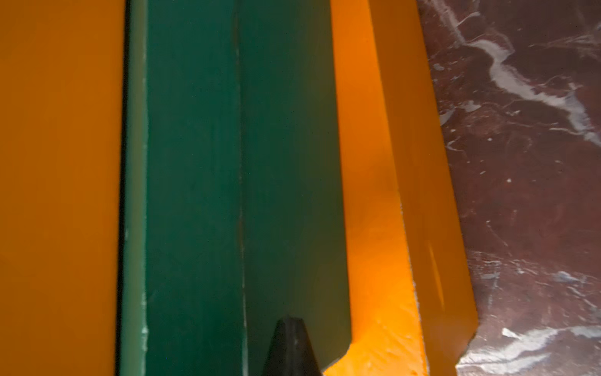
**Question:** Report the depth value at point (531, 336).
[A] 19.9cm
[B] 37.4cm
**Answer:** [A] 19.9cm

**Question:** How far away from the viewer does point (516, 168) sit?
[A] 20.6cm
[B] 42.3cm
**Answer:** [A] 20.6cm

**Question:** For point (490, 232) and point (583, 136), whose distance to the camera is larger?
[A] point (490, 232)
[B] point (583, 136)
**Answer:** [A] point (490, 232)

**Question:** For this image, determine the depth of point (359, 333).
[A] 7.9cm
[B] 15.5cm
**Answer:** [B] 15.5cm

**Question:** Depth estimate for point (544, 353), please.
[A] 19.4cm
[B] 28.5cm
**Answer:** [A] 19.4cm

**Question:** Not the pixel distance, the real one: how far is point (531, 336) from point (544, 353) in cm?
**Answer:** 1.1cm

